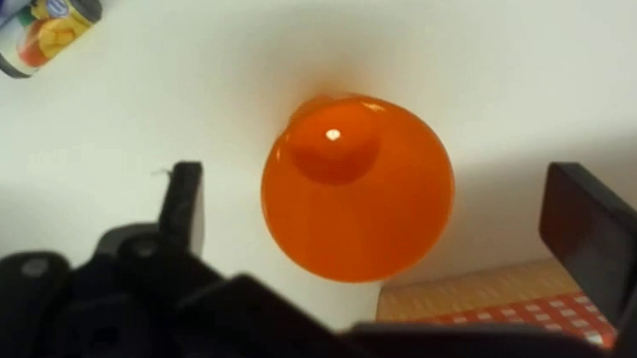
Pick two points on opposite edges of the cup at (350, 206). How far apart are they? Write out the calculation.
Physical span ≈ 8.1 cm
Opposite edges: (324, 278), (390, 103)
Apparent span = √((390 - 324)² + (278 - 103)²) = 187 px
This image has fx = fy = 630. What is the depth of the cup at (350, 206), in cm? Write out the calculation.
Distance from the camera = focal length · physical span / apparent span = 630 · 8.1 / 187 = 27.3 cm
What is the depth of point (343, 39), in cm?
32.0
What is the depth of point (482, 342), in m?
0.093
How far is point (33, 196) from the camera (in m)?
0.342
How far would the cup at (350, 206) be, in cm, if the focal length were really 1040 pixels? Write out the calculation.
Distance from the camera = focal length · physical span / apparent span = 1040 · 8.1 / 187 = 45.0 cm
